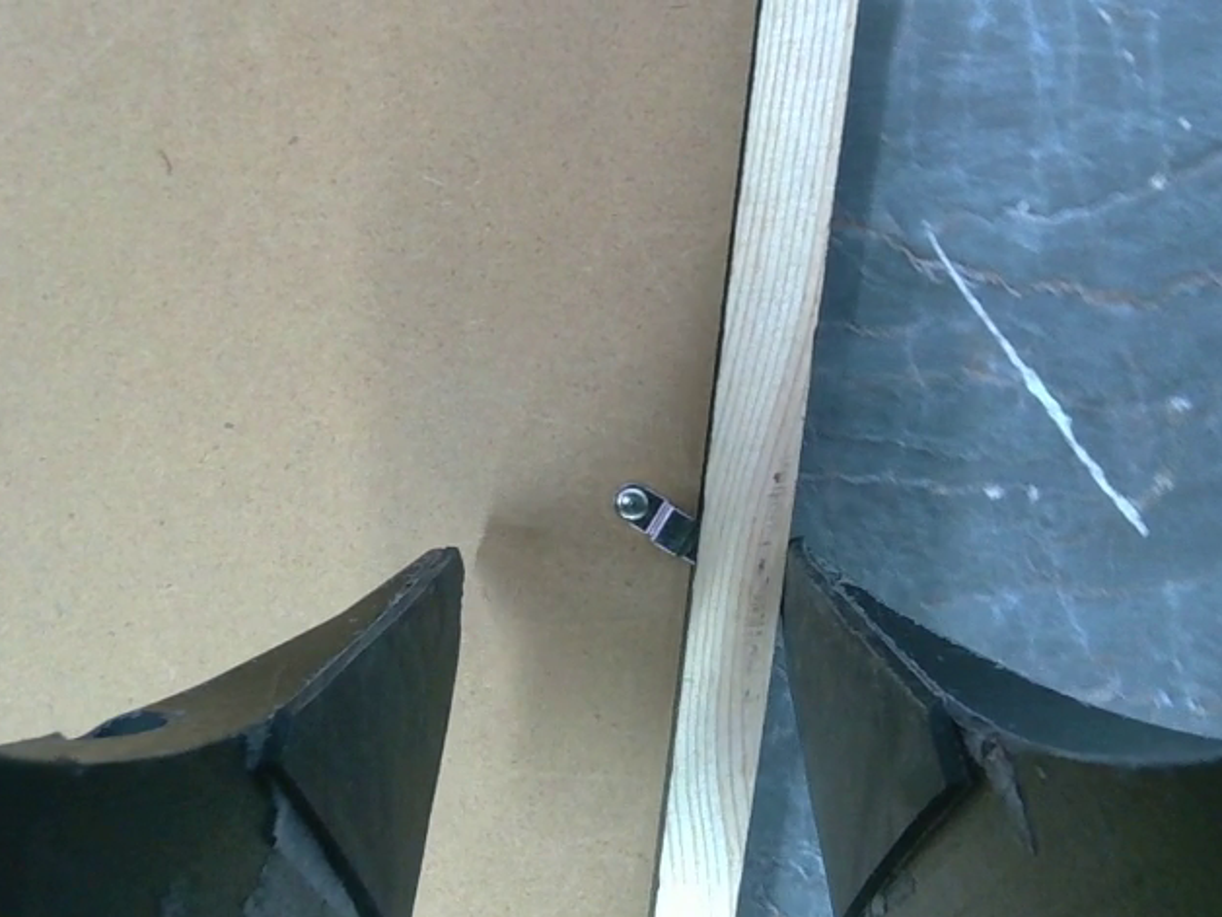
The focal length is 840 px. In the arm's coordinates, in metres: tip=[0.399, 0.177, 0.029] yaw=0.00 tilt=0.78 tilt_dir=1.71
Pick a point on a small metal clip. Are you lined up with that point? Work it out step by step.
Small metal clip: pixel (646, 511)
Spot straight below the gripper: (633, 543)
Gap right in the image ≈ 0.003 m
Gap up in the image ≈ 0.007 m
Image right, in the arm's axes = (cos(yaw), sin(yaw)) = (cos(0.00), sin(0.00)) = (1.000, 0.000)
Image up, in the arm's axes = (-sin(yaw), cos(yaw)) = (0.000, 1.000)
Move = gap right × image right + gap up × image up = 0.003 × (1.000, 0.000) + 0.007 × (0.000, 1.000) = (0.003, 0.007) m
Goal = tip + move = (0.399, 0.177) + (0.003, 0.007) = (0.402, 0.184) m
Distance to move = √(0.003² + 0.007²) = 0.008 m
Lined up (within 0.02 m)? 0.008 < 0.02, so yes
